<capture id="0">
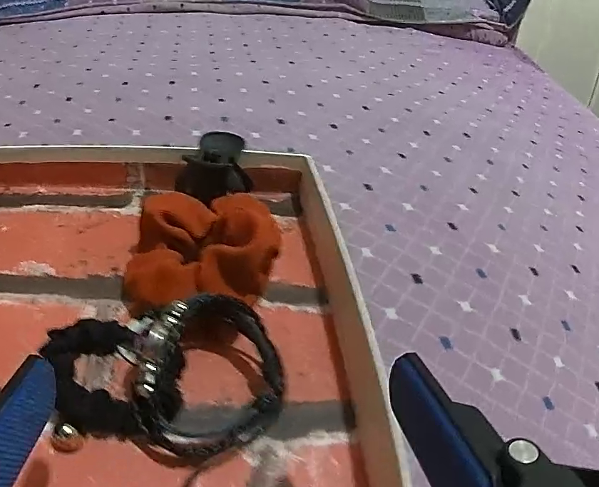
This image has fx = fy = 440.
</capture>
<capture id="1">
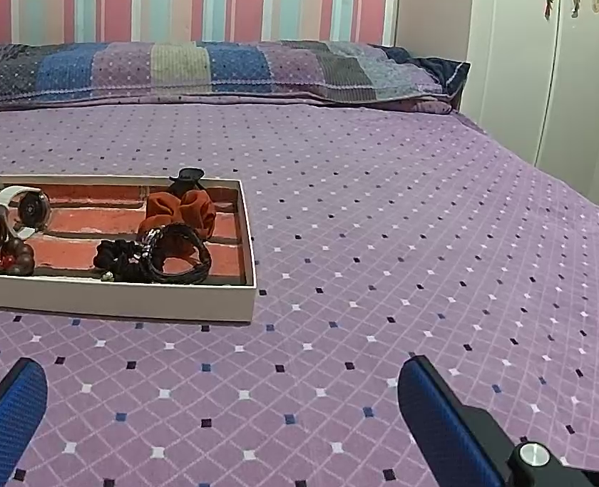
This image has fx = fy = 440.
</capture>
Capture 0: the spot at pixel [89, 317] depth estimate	20.6cm
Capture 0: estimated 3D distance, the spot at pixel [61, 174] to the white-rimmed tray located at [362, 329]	22.9cm
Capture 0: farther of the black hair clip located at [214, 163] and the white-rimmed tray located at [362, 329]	the black hair clip
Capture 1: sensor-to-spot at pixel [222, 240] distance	47.0cm
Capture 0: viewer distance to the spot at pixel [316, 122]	42.7cm
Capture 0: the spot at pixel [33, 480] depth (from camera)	13.6cm
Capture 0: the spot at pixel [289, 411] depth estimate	19.1cm
